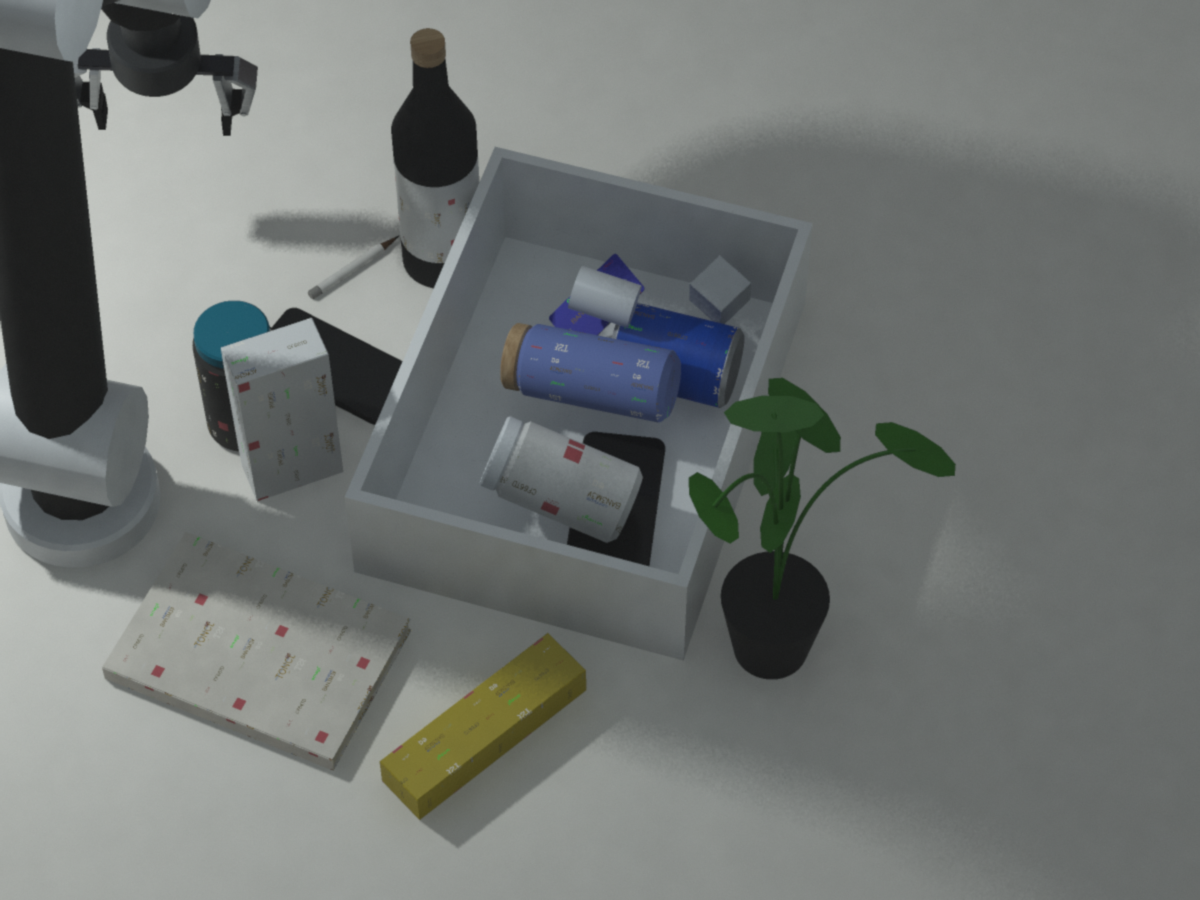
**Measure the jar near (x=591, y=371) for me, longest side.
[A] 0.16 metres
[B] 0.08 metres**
[A]

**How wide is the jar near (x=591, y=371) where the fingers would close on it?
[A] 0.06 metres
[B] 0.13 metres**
[A]

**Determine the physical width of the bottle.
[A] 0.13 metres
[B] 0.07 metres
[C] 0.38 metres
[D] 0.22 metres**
[B]

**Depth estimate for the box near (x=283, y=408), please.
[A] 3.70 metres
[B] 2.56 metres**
[B]

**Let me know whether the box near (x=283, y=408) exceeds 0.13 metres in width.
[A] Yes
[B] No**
[B]

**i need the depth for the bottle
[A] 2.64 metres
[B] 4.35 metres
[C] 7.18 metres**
[A]

